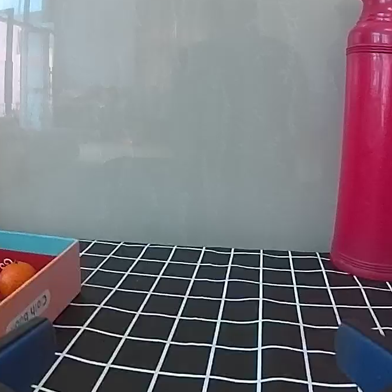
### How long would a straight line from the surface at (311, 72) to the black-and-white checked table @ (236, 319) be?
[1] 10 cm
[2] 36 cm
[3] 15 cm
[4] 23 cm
2

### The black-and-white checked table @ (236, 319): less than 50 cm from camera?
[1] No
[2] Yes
2

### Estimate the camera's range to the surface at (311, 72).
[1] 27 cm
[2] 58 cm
2

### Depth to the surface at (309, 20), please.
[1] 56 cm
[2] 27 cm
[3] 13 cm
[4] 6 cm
1

